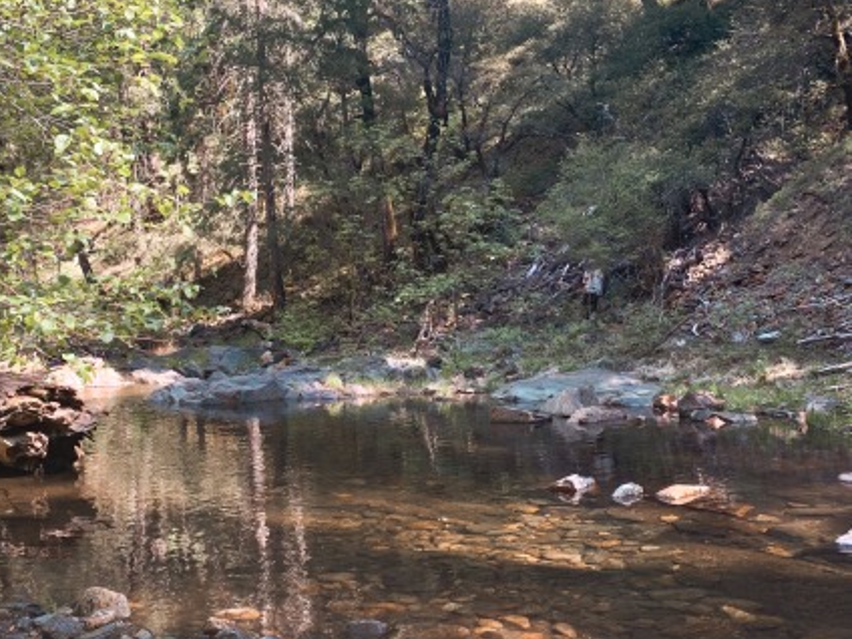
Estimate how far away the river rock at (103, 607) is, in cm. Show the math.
Opposite edges: (75, 607), (131, 607)
Physical span ≈ 38.0 cm
Span in the image = 131 - 75 = 56 px
Focal length ≈ 900 px
Depth = focal length × physical span / span in the image = 900 × 38.0 / 56 = 610.7 cm
